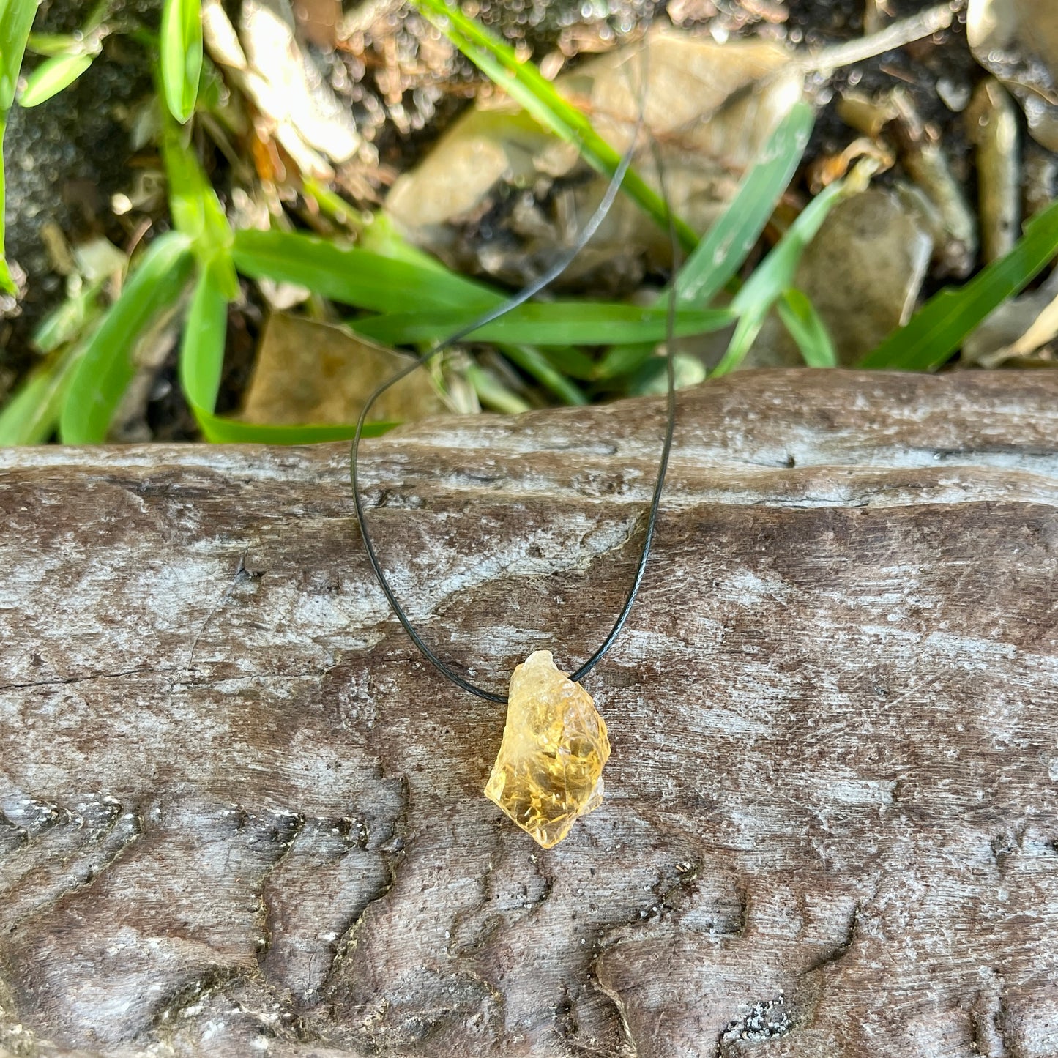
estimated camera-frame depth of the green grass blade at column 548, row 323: 27.9 centimetres
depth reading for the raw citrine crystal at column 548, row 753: 18.9 centimetres
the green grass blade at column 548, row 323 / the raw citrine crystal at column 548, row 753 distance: 11.7 centimetres
